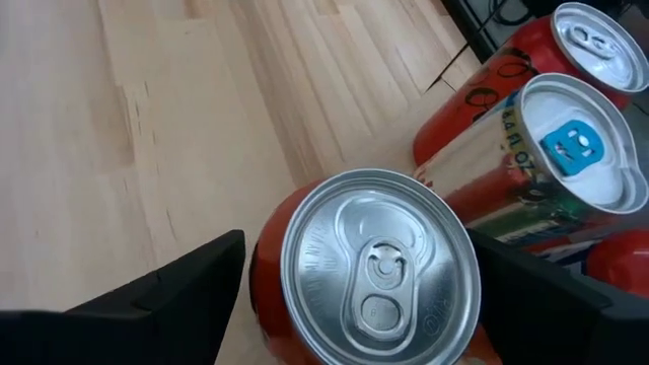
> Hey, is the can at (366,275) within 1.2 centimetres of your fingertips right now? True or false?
false
